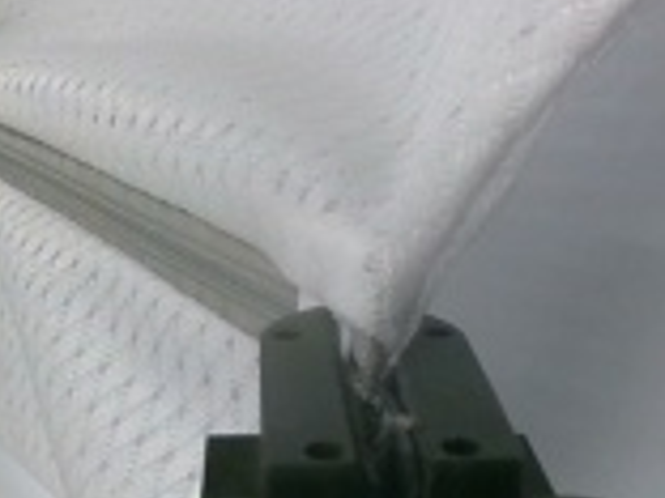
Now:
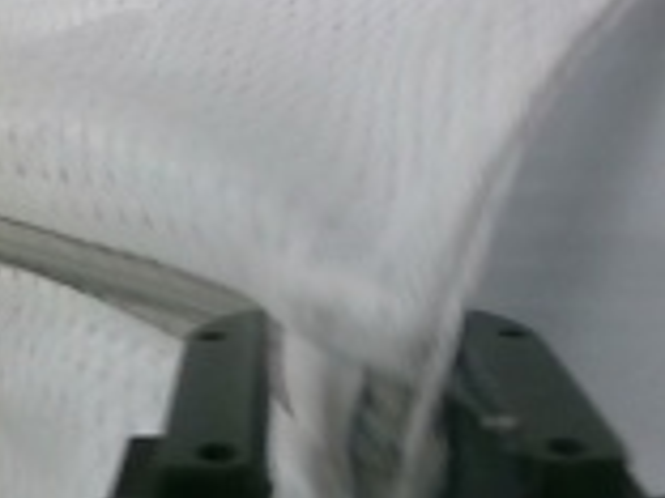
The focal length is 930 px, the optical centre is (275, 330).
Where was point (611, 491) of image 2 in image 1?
on the gripper
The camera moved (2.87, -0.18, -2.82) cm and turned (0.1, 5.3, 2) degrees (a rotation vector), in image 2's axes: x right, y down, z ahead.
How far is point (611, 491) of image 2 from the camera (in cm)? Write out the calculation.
Same point in image 1: it moves with the camera, so can't triangulate
Depth ≈ 7.2 cm
